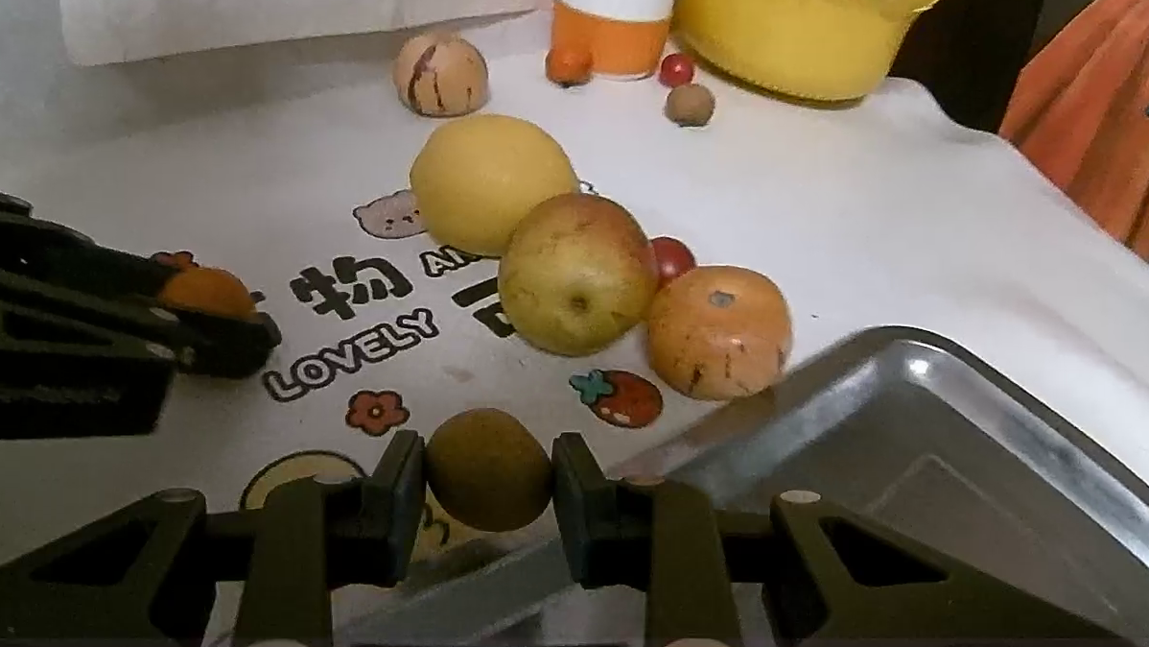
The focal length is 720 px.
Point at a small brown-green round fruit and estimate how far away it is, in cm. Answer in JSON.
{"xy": [488, 484], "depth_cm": 13.8}
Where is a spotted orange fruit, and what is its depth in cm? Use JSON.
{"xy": [718, 333], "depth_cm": 21.6}
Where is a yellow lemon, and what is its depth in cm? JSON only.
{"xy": [493, 181], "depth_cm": 26.2}
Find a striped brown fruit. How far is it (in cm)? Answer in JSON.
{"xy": [440, 76], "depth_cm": 37.1}
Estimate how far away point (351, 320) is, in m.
0.25
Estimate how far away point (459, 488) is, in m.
0.14
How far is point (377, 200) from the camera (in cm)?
31.8
